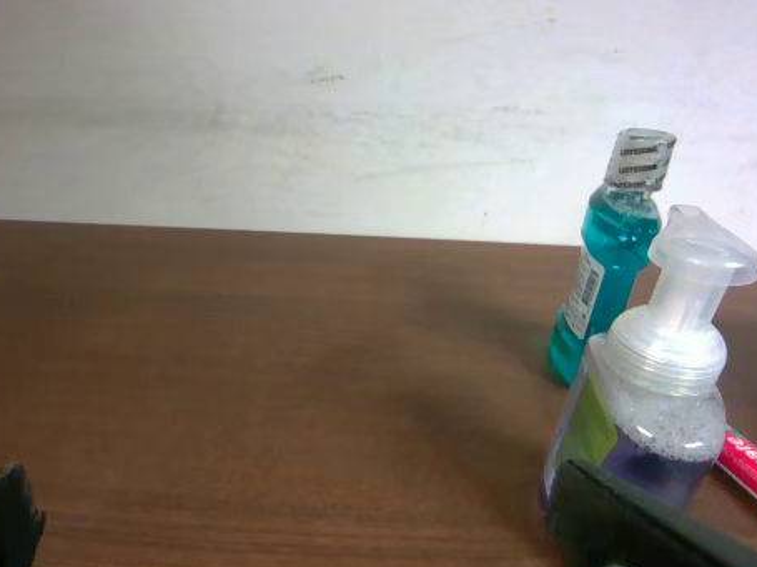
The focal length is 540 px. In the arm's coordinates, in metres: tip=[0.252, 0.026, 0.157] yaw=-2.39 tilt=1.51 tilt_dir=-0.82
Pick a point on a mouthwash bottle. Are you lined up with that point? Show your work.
Mouthwash bottle: pixel (621, 223)
Going straight down, the gripper lands: below the picture
Error right in the picture ~ 0.202 m
Error up in the picture ~ 0.248 m
Picture right, in the arm's axes = (cos(yaw), sin(yaw)) = (cos(-2.39), sin(-2.39)) = (-0.731, -0.683)
Picture up, in the arm's axes = (-sin(yaw), cos(yaw)) = (0.683, -0.731)
Move = error right * picture right + error up * picture up = 0.202 * (-0.731, -0.683) + 0.248 * (0.683, -0.731) = (0.022, -0.319) m
Target = tip + move = (0.252, 0.026) + (0.022, -0.319) = (0.274, -0.293) m
Length of the move = sqrt(0.022**2 + (-0.319)**2) = 0.320 m
Lined up (within 0.02 m)? 0.320 >= 0.02, so no
